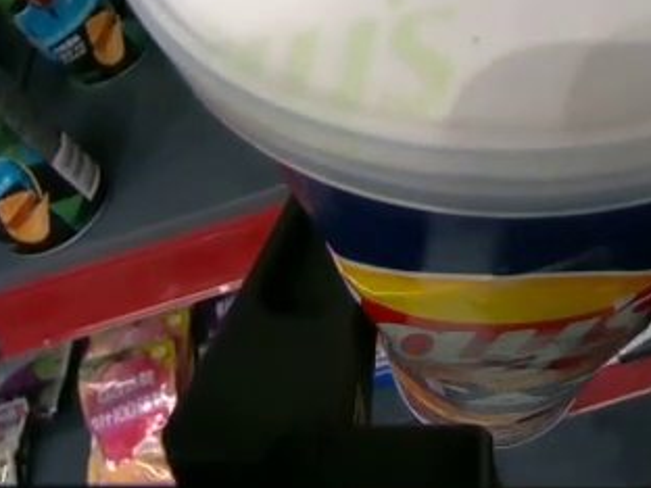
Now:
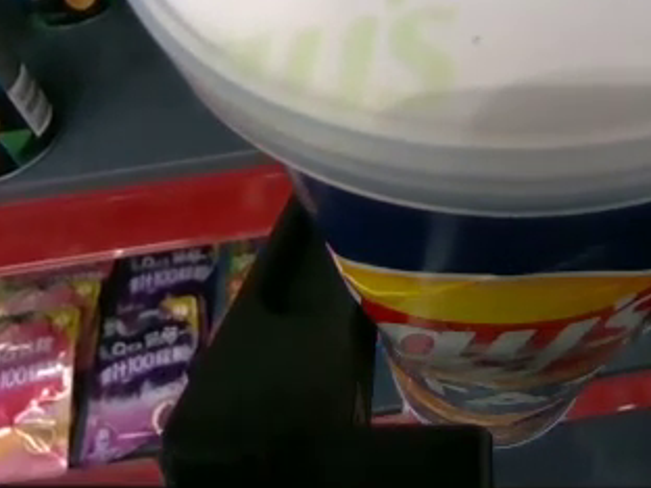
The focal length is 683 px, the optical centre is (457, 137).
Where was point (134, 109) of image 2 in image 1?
[176, 157]
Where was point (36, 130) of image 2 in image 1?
[86, 193]
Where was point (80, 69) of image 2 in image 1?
[120, 125]
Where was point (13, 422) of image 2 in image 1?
[132, 453]
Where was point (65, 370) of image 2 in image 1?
[169, 399]
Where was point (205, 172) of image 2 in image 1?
[251, 211]
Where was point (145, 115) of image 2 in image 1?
[186, 162]
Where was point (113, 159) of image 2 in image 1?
[163, 211]
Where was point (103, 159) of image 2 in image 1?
[153, 213]
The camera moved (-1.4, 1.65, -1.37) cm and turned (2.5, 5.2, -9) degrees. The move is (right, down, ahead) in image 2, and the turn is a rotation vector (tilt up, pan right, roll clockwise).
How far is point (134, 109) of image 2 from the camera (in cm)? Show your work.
Match in image 1: (176, 157)
Lens distortion: small
Without the rotation = (176, 157) rotated by (-2.5, -5.2, 9) degrees = (98, 137)
Shift in x = 98 - 134 = -36 px
Pixels from centre = 98 - 457 = -359 px
Depth = (focal length * move right - pixels from centre * move ahead) / shift = (683 * (-1.4) - (-359) * (-1.37)) / (-36) = (-956.2 - 491.83) / (-36) = -1448.03 / (-36) = 40.2 cm
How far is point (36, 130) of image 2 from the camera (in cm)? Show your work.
Match in image 1: (86, 193)
Lens distortion: small
Without the rotation = (86, 193) rotated by (-2.5, -5.2, 9) degrees = (-7, 160)
Shift in x = -7 - 36 = -43 px
Pixels from centre = -7 - 457 = -464 px
Depth = (focal length * move right - pixels from centre * move ahead) / shift = (683 * (-1.4) - (-464) * (-1.37)) / (-43) = (-956.2 - 635.68) / (-43) = -1591.88 / (-43) = 37.0 cm
